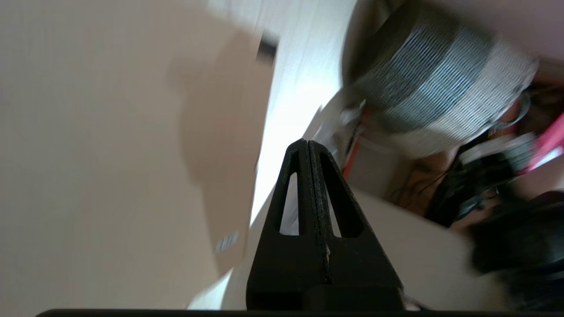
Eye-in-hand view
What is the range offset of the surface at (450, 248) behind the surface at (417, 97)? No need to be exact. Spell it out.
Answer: Twenty-three centimetres
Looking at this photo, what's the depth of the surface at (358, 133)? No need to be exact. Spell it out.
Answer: One hundred sixteen centimetres
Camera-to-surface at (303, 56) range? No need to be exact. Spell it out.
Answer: Fifty-four centimetres
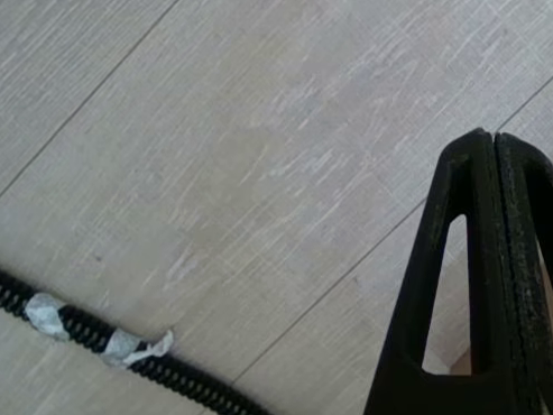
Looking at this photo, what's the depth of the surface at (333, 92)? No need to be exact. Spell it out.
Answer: Forty-seven centimetres
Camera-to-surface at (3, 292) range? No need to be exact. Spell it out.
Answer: Fifty-four centimetres
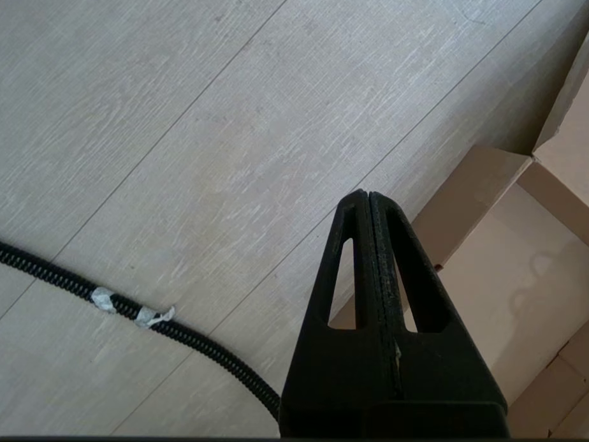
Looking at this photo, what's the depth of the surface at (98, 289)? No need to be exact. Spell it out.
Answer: Fifty-three centimetres
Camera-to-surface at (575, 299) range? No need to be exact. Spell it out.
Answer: Fifty-five centimetres
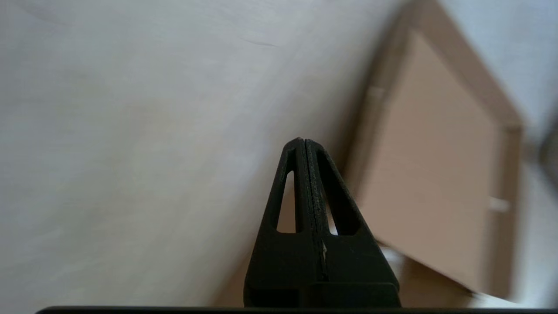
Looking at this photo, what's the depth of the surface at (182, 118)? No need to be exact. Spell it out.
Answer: Twenty-one centimetres
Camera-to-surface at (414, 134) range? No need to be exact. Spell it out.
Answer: Thirty-three centimetres
